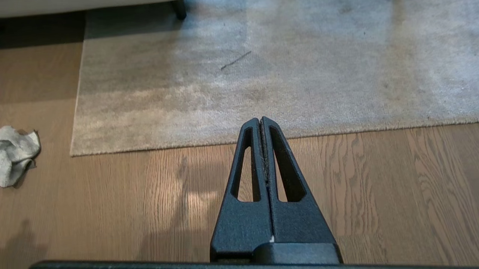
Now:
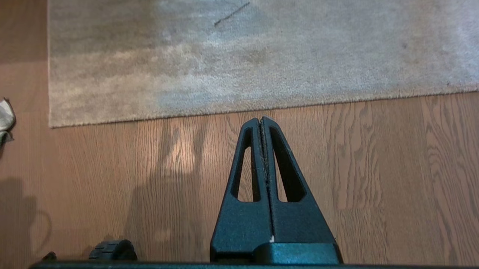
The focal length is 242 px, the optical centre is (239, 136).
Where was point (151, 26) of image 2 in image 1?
[167, 70]
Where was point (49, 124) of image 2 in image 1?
[70, 153]
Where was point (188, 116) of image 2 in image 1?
[195, 146]
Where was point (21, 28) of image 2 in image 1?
[58, 73]
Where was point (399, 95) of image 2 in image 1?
[386, 128]
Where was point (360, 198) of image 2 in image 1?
[358, 224]
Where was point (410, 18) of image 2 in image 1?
[388, 63]
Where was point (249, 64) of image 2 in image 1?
[251, 101]
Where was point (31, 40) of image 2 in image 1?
[64, 82]
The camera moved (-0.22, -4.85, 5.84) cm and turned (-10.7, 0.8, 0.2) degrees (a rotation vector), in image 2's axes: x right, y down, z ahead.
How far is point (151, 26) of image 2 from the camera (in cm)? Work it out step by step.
Match in image 1: (167, 70)
Lens distortion: small
Without the rotation = (167, 70) rotated by (10.7, -0.8, -0.2) degrees = (158, 18)
Shift in y = 18 − 26 = -8 px, too small to triangulate
Depth ≈ 65.2 cm
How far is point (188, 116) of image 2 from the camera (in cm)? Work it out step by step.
Match in image 1: (195, 146)
Lens distortion: small
Without the rotation = (195, 146) rotated by (10.7, -0.8, -0.2) degrees = (191, 101)
Shift in y = 101 − 116 = -15 px
Pixels from centre = 101 − 136 = -35 px
Depth = (focal length × move down − pixels from centre × move ahead) ÷ shift = (242 × (-4.85) − (-35) × 5.84) ÷ (-15) = (-1173.7 − (-204.4)) ÷ (-15) = -969.3 ÷ (-15) = 64.6 cm
